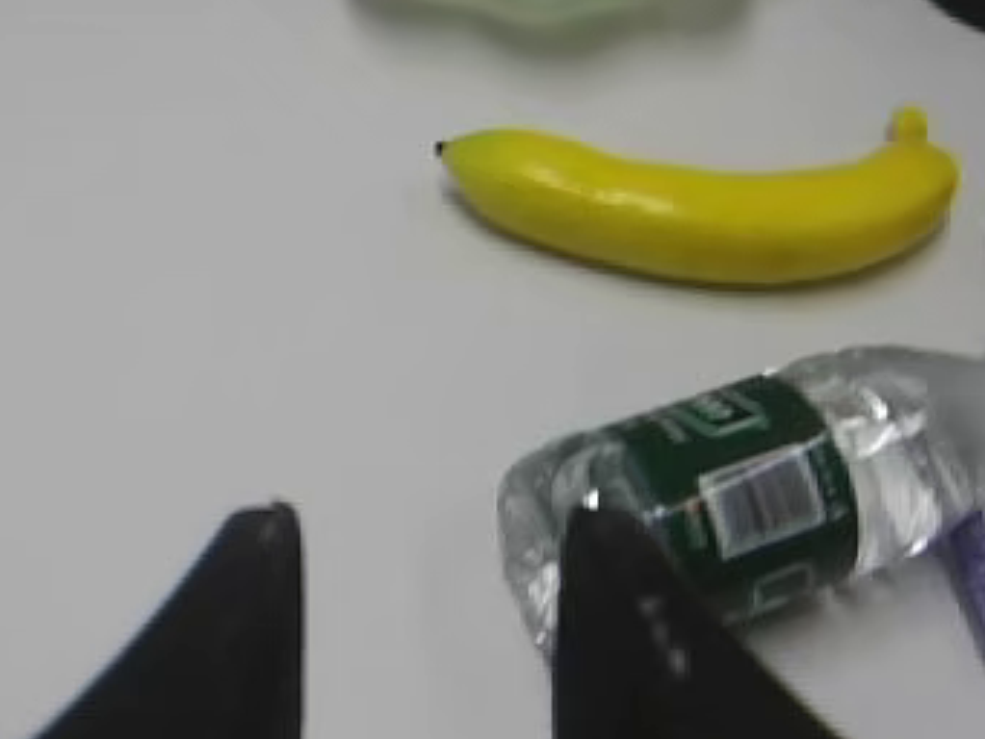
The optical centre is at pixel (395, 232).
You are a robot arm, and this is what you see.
- To reach the banana, what x, y, z offset in millimetres should be added to the fingertip position? Axes are the camera's: x right, y up, z backward.
= (75, 36, -344)
